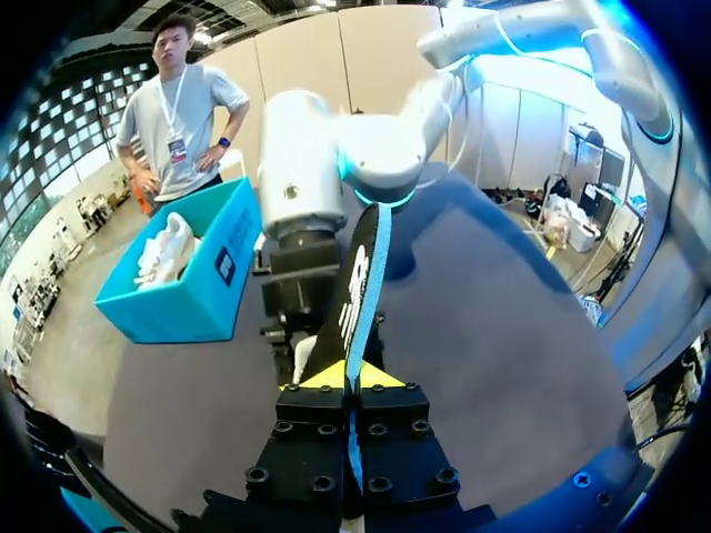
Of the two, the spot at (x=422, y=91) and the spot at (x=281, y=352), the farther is the spot at (x=422, y=91).
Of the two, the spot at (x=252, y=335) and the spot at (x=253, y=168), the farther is the spot at (x=253, y=168).
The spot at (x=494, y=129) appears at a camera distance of five feet.
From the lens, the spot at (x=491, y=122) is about five feet away.
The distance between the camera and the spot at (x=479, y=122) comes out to five feet.
